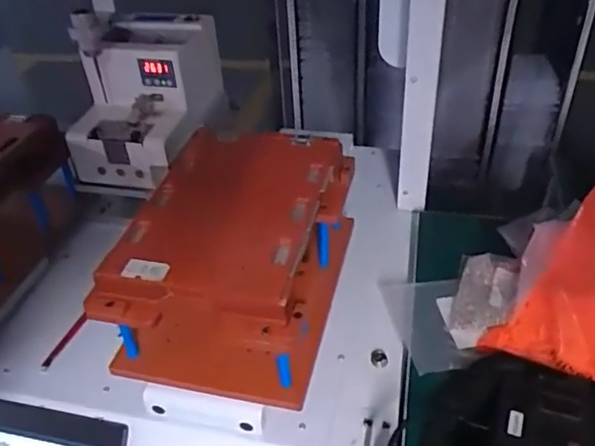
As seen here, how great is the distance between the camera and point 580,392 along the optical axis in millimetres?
497

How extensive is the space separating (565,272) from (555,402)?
13.4cm

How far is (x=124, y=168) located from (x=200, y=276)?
264 mm

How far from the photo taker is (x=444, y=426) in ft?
1.651

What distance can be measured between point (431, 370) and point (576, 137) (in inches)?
42.83

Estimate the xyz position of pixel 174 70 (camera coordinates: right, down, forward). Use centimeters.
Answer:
(-14.1, -17.6, 66.5)

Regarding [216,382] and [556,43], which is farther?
[556,43]

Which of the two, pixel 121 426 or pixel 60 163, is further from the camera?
pixel 60 163

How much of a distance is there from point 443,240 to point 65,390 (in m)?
0.473

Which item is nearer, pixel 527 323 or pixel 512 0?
pixel 527 323

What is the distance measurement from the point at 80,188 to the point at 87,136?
0.281 feet

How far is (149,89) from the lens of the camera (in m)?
0.692

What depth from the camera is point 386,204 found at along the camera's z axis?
0.808 meters

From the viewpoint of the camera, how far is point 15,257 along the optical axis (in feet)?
2.208

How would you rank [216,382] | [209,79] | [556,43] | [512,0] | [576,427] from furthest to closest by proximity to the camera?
[556,43] > [512,0] > [209,79] > [216,382] > [576,427]

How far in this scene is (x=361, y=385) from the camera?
0.586 metres

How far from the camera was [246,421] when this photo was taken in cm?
54.1

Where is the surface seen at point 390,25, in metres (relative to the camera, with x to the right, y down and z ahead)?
(0.112, -0.238, 0.697)

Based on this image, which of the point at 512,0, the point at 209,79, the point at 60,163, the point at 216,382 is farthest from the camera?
the point at 512,0

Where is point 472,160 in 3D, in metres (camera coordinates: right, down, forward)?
(0.456, -0.162, 1.510)

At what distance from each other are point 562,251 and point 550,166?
101.9 centimetres

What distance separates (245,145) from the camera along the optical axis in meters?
0.642

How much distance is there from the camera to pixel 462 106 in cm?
142.4
